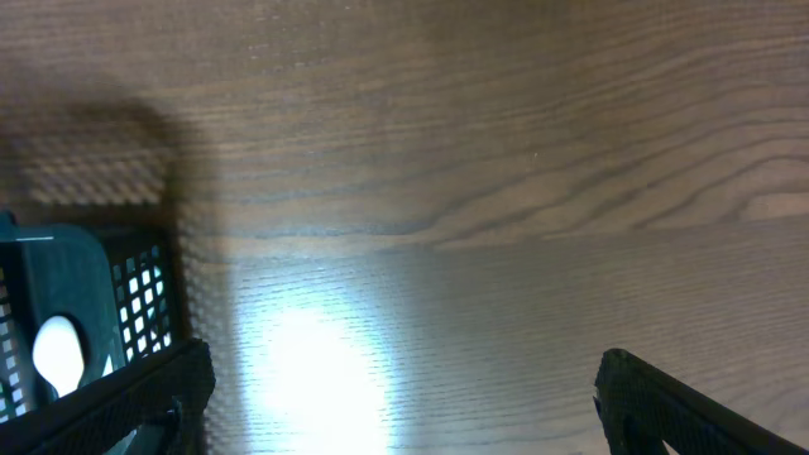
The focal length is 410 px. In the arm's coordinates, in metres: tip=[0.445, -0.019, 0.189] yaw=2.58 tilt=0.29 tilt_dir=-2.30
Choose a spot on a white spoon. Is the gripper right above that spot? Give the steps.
White spoon: pixel (57, 346)
Spot straight below the gripper: (388, 234)
Offset right in the picture ≈ -0.238 m
Offset up in the picture ≈ -0.080 m
Picture right, in the arm's axes = (cos(yaw), sin(yaw)) = (cos(2.58), sin(2.58)) = (-0.846, 0.533)
Picture up, in the arm's axes = (-sin(yaw), cos(yaw)) = (-0.533, -0.846)
Move = offset right * picture right + offset up * picture up = -0.238 * (-0.846, 0.533) + (-0.080) * (-0.533, -0.846) = (0.244, -0.059) m
Target = tip + move = (0.445, -0.019) + (0.244, -0.059) = (0.689, -0.078) m
Distance to move = sqrt(0.244^2 + (-0.059)^2) = 0.251 m
Lined up (within 0.02 m)? 0.251 >= 0.02, so no
